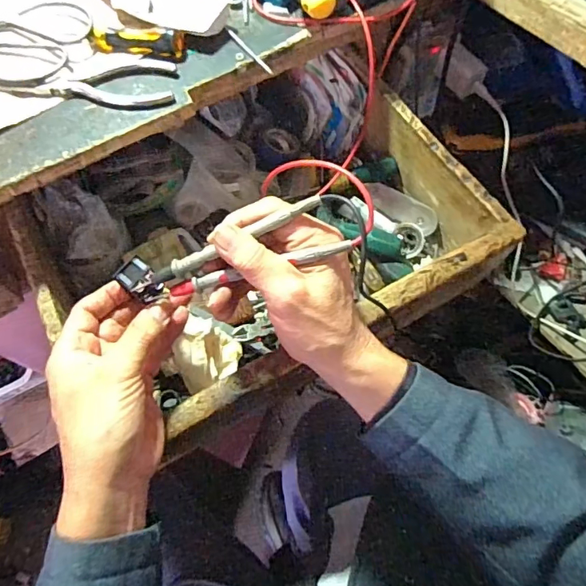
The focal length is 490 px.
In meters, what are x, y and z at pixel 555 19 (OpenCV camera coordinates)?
(0.224, -0.239, 0.425)

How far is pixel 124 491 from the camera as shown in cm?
31.3

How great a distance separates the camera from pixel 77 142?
1.169 ft

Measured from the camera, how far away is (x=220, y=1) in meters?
0.41

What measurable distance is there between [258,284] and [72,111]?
219 millimetres

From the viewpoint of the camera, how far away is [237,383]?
0.38m

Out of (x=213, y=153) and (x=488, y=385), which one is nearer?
(x=213, y=153)

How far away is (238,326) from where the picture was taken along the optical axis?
481 millimetres

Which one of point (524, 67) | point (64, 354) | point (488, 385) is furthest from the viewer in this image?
point (488, 385)

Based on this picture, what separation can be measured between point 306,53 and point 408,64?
0.15 m

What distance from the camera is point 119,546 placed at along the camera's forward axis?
1.019ft

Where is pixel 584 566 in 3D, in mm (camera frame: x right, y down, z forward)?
(173, 161, 356)

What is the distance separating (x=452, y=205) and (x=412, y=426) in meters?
0.23

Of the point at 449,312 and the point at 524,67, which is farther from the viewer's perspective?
the point at 449,312

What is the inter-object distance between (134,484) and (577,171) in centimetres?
69.6

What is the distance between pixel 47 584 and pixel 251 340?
0.792 feet

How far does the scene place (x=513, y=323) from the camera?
901 millimetres

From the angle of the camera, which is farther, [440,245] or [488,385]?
[488,385]

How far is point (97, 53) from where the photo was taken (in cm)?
39.2

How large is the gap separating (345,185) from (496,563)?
0.34 meters

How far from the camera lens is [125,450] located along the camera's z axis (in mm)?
309

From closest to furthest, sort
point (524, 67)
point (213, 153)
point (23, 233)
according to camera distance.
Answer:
point (23, 233), point (213, 153), point (524, 67)

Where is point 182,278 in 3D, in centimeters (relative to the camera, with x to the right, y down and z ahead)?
(-7.9, -1.1, 33.8)
